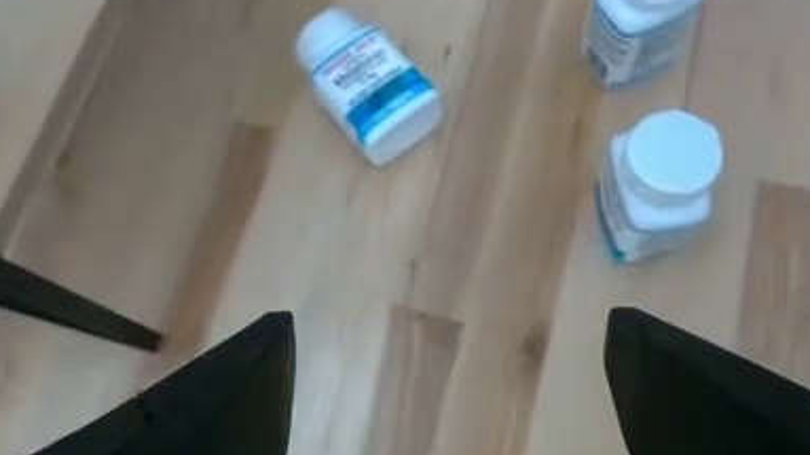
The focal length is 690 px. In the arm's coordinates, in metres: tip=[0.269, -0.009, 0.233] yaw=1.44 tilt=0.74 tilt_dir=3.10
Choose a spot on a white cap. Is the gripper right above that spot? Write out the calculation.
White cap: at (673, 149)
Where the gripper would land: (451, 453)
Offset right in the picture ≈ 0.098 m
Offset up in the picture ≈ 0.115 m
Picture right, in the arm's axes = (cos(yaw), sin(yaw)) = (cos(1.44), sin(1.44)) = (0.130, 0.991)
Picture up, in the arm's axes = (-sin(yaw), cos(yaw)) = (-0.991, 0.130)
Move = offset right · picture right + offset up · picture up = 0.098 · (0.130, 0.991) + 0.115 · (-0.991, 0.130) = (-0.101, 0.112) m
New position = tip + move = (0.269, -0.009) + (-0.101, 0.112) = (0.168, 0.103) m
Distance to move = √((-0.101)² + 0.112²) = 0.151 m
Lined up (within 0.02 m)? 0.151 ≥ 0.02, so no
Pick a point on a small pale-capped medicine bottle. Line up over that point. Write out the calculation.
Small pale-capped medicine bottle: at (373, 89)
Where the gripper would land: (451, 453)
Offset right in the picture ≈ -0.035 m
Offset up in the picture ≈ 0.181 m
Picture right, in the arm's axes = (cos(yaw), sin(yaw)) = (cos(1.44), sin(1.44)) = (0.130, 0.991)
Picture up, in the arm's axes = (-sin(yaw), cos(yaw)) = (-0.991, 0.130)
Move = offset right · picture right + offset up · picture up = -0.035 · (0.130, 0.991) + 0.181 · (-0.991, 0.130) = (-0.184, -0.011) m
New position = tip + move = (0.269, -0.009) + (-0.184, -0.011) = (0.085, -0.020) m
Distance to move = √((-0.184)² + (-0.011)²) = 0.184 m
Already lined up (within 0.02 m)? 0.184 ≥ 0.02, so no
